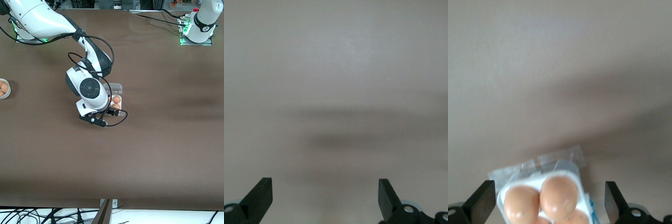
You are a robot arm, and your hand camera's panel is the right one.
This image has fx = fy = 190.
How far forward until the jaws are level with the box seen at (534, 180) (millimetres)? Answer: 49 millimetres
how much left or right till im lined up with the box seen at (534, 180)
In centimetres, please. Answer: 2.2 centimetres to the left
